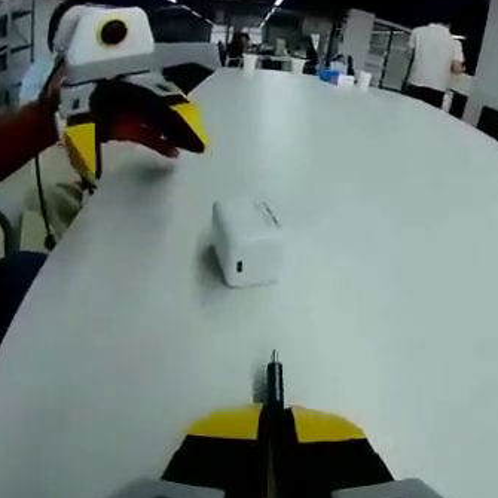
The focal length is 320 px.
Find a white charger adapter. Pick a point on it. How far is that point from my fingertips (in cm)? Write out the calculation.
Where the fingertips would meet: at (299, 403), depth ≈ 12.8 cm
White charger adapter: at (247, 229), depth ≈ 16.9 cm
Ahead = object depth - fingertip depth = 16.9 - 12.8 = 4.1 cm
Right of the fingertips ≈ -2.5 cm
Down from the fingertips ≈ -7.9 cm
Distance = √(ahead² + right² + down²) = √(4.1² + (-2.5)² + (-7.9)²) = 9.2 cm
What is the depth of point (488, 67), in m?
2.022
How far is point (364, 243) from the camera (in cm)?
24.0
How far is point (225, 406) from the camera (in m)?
0.130
